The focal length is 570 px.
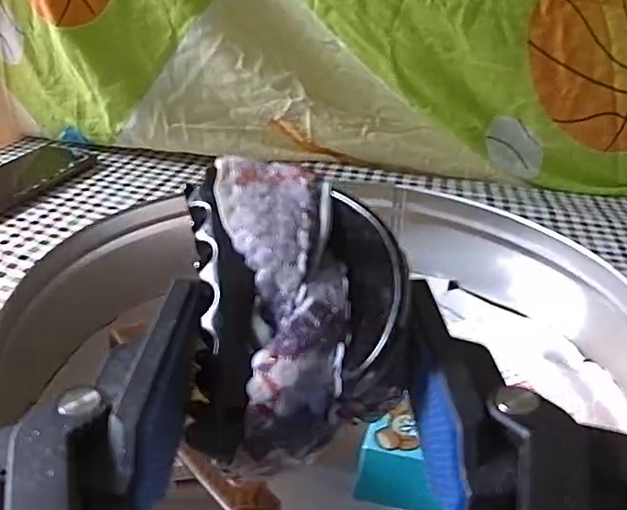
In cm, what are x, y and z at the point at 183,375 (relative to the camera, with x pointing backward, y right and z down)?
(-9.7, -2.3, 2.2)

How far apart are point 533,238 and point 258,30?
1.036 ft

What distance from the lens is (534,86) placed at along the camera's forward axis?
17.67 inches

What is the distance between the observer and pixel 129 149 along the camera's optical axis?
53.8 centimetres

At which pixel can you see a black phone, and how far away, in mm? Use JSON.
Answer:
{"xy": [14, 180], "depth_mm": 434}

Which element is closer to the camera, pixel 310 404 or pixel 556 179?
pixel 310 404

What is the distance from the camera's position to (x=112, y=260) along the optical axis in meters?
0.270

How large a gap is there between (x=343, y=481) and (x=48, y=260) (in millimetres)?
151

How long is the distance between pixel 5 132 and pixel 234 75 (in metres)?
0.276

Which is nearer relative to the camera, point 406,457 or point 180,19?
point 406,457

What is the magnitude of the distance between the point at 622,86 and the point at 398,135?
218 mm

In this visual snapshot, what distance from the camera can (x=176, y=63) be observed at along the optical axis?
0.481m

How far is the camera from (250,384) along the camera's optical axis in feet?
0.323

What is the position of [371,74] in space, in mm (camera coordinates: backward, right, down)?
(-476, 52, -158)

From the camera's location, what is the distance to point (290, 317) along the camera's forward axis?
0.333 feet

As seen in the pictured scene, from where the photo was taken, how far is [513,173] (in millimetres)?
513

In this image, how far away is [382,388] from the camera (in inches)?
4.02

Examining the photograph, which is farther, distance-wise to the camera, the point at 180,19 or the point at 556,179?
the point at 556,179
